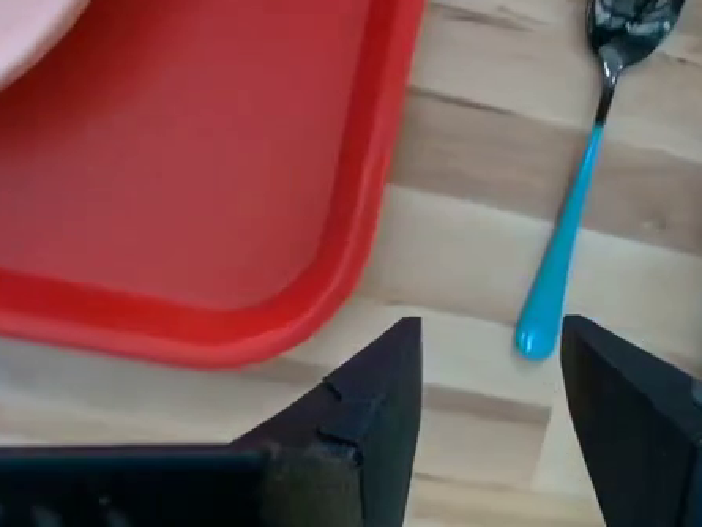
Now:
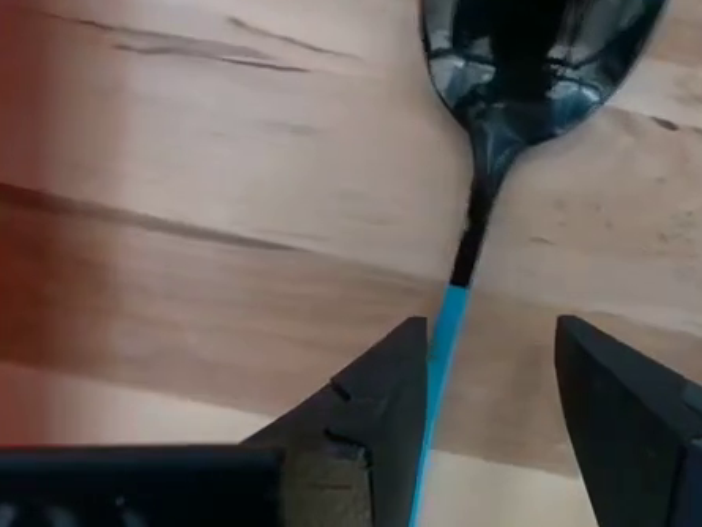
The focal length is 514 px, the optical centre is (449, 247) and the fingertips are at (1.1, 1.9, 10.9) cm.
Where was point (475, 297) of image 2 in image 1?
[603, 141]
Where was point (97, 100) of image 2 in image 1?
[432, 40]
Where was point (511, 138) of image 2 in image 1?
[618, 61]
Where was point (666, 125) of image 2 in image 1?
[683, 61]
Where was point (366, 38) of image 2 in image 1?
[554, 18]
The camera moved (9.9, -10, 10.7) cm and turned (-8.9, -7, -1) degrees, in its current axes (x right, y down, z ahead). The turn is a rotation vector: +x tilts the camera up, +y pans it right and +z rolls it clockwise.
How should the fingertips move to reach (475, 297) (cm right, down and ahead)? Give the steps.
Same point in image 1: (603, 141)
Lens distortion: small
With the camera's turn undone = (603, 141) rotated by (8.9, 7, 1) degrees = (687, 50)
Disparity in y = 50 − 297 = -247 px
Pixels from centre = 50 − 247 = -197 px
Depth = (focal length × move down − pixels from centre × move ahead) ÷ disparity = (514 × (-10) − (-197) × 10.7) ÷ (-247) = (-5140 − (-2107.9)) ÷ (-247) = -3032.1 ÷ (-247) = 12.3 cm
Right of the camera = (x − centre x) × depth ÷ focal length = (475 − 449) × 12.3 ÷ 514 = 0.6 cm
Down from the camera = (y − centre y) × depth ÷ focal length = (297 − 247) × 12.3 ÷ 514 = 1.2 cm
Offset = (right, down, depth) − fingertips = (0.6, 1.2, 12.3) − (1.1, 1.9, 10.9) = (-0.5, -0.7, 1.4) cm
Would closing now pinch that exact spot? no
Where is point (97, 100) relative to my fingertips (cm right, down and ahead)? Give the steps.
Same point in image 1: (432, 40)
Lens distortion: small
With the camera's turn undone = (432, 40) rotated by (8.9, 7, 1) degrees = (501, -61)
Disparity in x = 501 − 97 = 404 px
Pixels from centre = 501 − 449 = 52 px
Depth = (focal length × move right − pixels from centre × move ahead) ÷ disparity = (514 × 9.9 − 52 × 10.7) ÷ 404 = (5088.6 − 556.4) ÷ 404 = 4532.2 ÷ 404 = 11.2 cm
Right of the camera = (x − centre x) × depth ÷ focal length = (97 − 449) × 11.2 ÷ 514 = -7.7 cm
Down from the camera = (y − centre y) × depth ÷ focal length = (100 − 247) × 11.2 ÷ 514 = -3.2 cm
Offset = (right, down, depth) − fingertips = (-7.7, -3.2, 11.2) − (1.1, 1.9, 10.9) = (-8.8, -5.1, 0.3) cm
Would closing now pinch that exact spot? no
